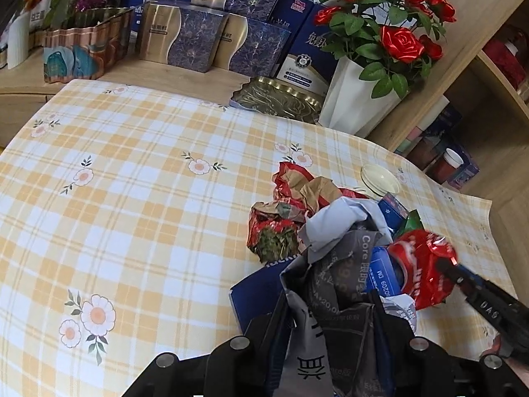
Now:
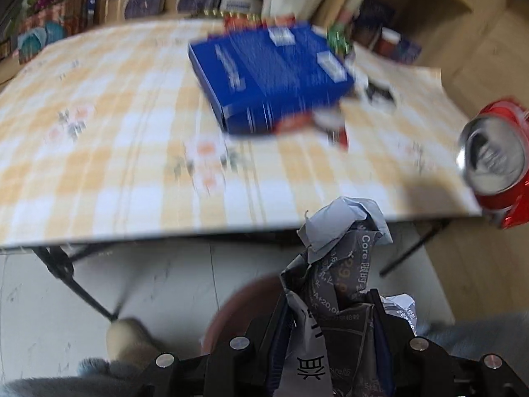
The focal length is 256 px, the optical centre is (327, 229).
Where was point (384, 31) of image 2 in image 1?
[449, 152]
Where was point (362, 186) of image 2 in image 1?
out of view
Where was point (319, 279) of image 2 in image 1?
moved
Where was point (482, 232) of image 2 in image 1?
hidden
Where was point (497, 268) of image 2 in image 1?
out of view
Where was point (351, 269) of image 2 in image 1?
moved
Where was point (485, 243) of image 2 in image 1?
hidden
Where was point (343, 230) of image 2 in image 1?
moved
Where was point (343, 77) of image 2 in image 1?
hidden
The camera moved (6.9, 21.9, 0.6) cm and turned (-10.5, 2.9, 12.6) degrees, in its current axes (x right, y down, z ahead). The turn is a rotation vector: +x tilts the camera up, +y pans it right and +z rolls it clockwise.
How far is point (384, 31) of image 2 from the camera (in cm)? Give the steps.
Match in image 1: (449, 152)
Lens distortion: too large to triangulate
Estimated depth ≈ 62.0 cm
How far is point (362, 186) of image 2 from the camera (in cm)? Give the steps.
Match in image 1: out of view, so can't triangulate
Estimated depth ≈ 25.1 cm
